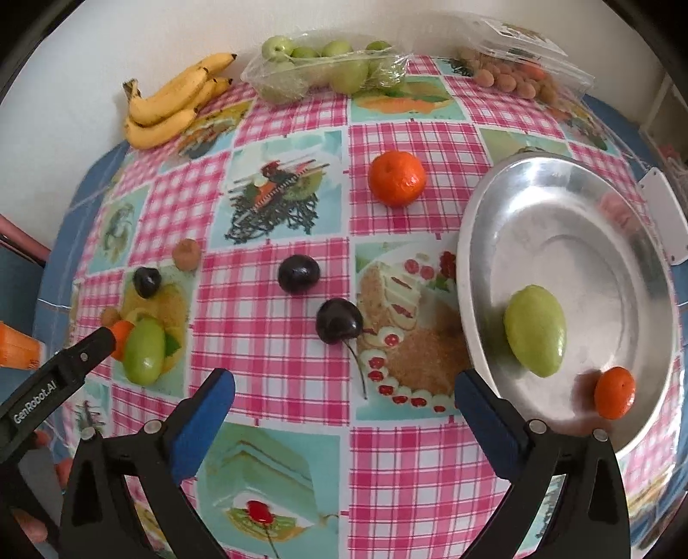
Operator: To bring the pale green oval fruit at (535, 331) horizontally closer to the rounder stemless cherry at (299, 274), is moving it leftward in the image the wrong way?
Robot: No.
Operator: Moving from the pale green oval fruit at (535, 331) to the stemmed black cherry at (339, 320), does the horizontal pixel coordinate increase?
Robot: No.
